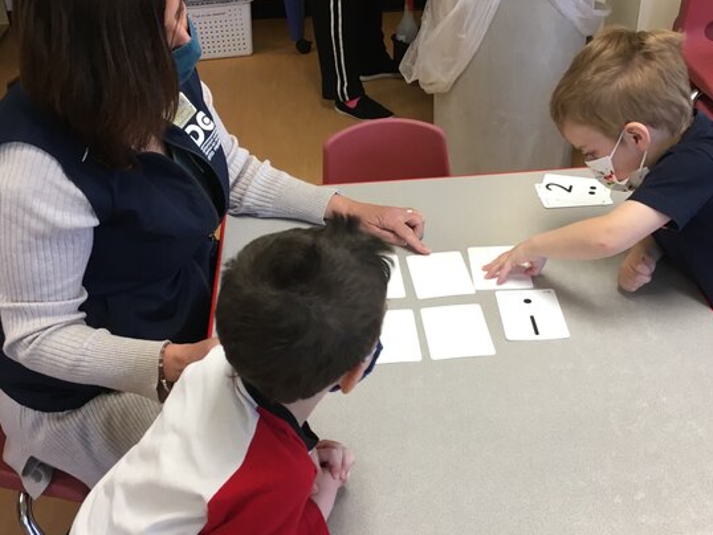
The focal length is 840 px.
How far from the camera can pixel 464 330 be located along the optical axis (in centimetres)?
122

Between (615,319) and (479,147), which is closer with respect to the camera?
(615,319)

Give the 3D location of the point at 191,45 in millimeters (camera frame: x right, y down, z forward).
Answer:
(-243, -328, 1244)

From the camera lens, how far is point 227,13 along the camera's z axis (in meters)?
3.90

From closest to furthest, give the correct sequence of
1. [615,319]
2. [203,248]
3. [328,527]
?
[328,527], [615,319], [203,248]

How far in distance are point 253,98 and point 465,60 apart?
1369mm

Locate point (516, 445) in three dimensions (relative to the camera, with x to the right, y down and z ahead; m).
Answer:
(0.20, 0.22, 1.02)

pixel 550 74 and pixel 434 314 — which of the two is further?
pixel 550 74

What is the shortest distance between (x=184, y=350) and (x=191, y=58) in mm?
440

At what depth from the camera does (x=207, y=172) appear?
1.35m

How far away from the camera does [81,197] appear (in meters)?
1.10

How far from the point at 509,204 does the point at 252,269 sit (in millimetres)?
846

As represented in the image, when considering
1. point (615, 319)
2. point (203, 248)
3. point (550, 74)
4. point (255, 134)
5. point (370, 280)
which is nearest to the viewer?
point (370, 280)

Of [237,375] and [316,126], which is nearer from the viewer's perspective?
[237,375]

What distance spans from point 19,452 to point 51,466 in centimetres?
6

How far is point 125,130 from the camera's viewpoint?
1.08 meters

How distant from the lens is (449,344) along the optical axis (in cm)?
119

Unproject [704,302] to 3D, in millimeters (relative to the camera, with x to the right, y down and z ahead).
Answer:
(528, 53, 1257)

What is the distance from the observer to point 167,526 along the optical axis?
0.82 meters

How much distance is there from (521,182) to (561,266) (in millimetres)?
294

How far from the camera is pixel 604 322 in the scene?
1.22 metres

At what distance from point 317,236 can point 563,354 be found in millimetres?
518

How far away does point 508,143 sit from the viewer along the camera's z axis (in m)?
2.62
